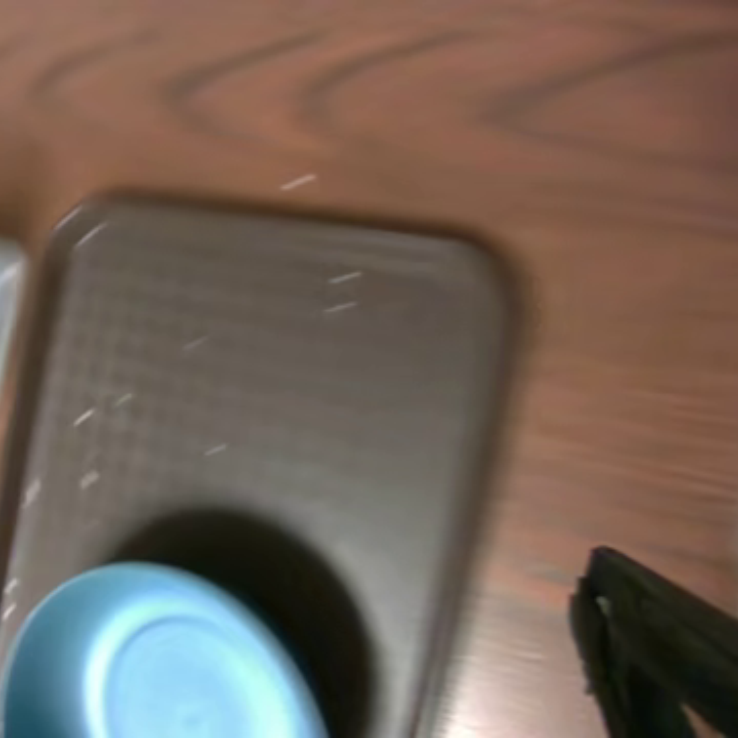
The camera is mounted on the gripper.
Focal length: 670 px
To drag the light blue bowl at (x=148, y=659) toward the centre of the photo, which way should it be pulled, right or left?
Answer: Right
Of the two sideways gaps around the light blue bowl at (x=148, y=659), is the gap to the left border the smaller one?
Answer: Yes
